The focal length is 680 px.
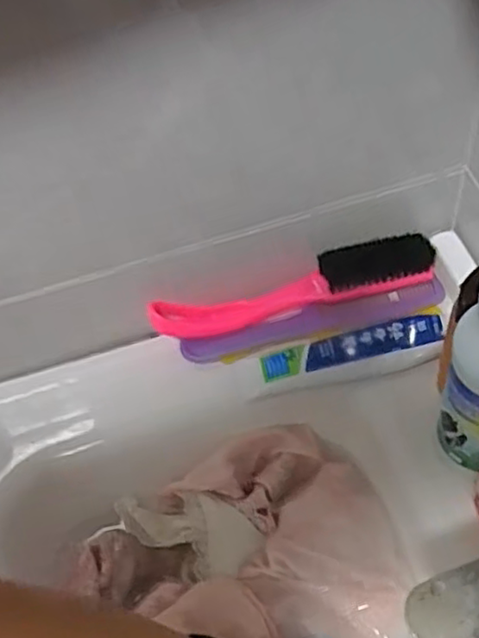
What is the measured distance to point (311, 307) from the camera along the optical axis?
0.56m

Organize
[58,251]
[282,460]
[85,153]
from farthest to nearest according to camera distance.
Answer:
[282,460], [58,251], [85,153]

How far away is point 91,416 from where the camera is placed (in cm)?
53.9

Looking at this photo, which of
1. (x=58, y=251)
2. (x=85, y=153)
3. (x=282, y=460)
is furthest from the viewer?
(x=282, y=460)

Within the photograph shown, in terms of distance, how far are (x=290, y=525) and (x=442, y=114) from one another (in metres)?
0.31

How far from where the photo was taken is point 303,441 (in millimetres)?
534

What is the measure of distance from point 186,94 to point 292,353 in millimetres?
201

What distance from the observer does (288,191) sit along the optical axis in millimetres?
492

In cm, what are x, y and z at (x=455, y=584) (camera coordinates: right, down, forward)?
(10.9, 13.4, 31.8)

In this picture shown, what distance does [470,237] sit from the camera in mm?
577

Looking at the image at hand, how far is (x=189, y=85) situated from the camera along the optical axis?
40.3 centimetres

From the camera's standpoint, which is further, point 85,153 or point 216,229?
point 216,229

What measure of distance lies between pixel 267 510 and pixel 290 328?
5.81 inches

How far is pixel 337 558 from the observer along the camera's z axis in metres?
0.49

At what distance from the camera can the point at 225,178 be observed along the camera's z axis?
1.538ft

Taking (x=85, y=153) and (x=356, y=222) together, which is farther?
(x=356, y=222)

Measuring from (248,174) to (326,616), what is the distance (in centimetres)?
31.5

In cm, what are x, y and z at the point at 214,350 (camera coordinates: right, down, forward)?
(-1.8, 2.7, 54.8)

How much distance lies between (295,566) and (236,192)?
271 millimetres

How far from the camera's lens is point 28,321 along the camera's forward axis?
1.697ft

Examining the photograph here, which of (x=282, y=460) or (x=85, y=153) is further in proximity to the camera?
(x=282, y=460)

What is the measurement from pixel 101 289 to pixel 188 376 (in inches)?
3.68

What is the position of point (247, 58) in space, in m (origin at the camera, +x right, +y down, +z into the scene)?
(0.007, -0.138, 0.401)
